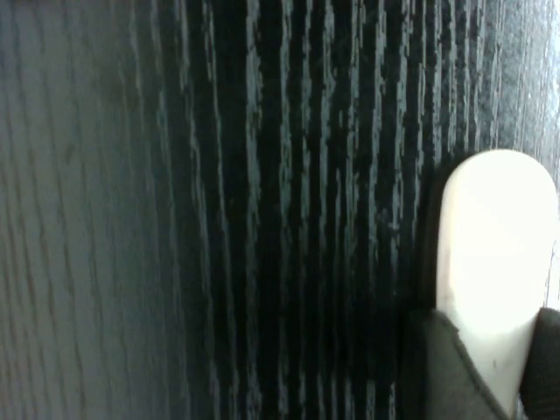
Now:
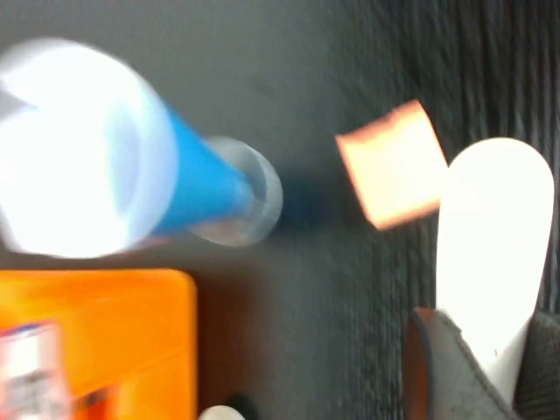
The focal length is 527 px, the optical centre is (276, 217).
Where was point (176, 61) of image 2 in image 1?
out of view
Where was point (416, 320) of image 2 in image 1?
on the gripper
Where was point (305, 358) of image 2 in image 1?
out of view
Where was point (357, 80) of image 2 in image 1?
out of view
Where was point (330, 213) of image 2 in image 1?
out of view
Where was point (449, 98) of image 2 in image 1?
out of view
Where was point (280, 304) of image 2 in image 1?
out of view
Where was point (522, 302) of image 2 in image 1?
moved
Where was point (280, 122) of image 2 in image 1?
out of view
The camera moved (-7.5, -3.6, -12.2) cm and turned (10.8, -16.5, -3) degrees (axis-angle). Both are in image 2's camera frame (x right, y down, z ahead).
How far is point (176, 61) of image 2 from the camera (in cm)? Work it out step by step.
In image 1: out of view, so can't triangulate
Depth ≈ 27.6 cm
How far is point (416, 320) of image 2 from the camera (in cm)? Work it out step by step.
In image 1: it moves with the camera, so can't triangulate
Depth ≈ 10.7 cm
